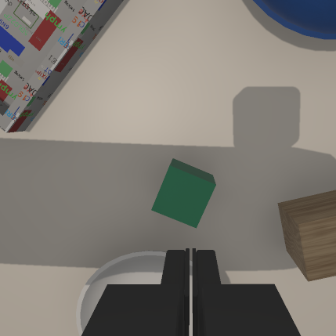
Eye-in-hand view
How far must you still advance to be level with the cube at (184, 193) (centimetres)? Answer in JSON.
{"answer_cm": 8.2}
